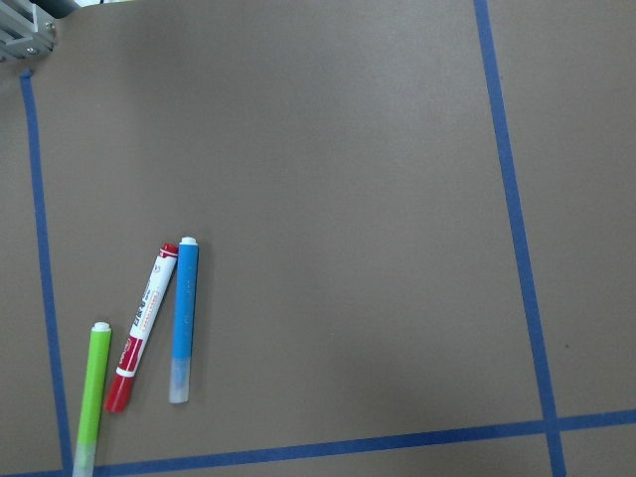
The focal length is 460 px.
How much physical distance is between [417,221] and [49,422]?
358 mm

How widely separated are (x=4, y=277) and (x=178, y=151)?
194mm

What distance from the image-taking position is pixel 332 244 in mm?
374

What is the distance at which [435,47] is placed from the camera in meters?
0.37

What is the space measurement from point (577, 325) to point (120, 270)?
37.2cm

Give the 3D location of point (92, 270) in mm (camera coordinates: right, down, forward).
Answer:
(-196, 29, 398)

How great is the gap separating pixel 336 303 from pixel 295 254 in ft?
0.17

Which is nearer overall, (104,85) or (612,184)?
(612,184)

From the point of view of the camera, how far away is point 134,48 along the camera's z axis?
0.41m

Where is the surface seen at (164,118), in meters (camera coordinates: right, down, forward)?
(-0.134, -0.103, 0.399)

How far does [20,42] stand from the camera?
0.39 meters

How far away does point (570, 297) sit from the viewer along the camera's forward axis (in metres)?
0.35

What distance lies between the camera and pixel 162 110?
1.311ft

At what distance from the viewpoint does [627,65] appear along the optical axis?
355 millimetres

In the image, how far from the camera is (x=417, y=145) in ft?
1.22

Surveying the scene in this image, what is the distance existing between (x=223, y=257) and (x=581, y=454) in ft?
1.03

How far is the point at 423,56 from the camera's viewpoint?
37.5 centimetres

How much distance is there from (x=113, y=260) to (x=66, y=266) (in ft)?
0.15

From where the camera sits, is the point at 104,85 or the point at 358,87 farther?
the point at 104,85

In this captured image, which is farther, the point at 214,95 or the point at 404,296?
the point at 214,95

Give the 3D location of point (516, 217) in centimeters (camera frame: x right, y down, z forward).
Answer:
(15.5, -1.6, 35.8)
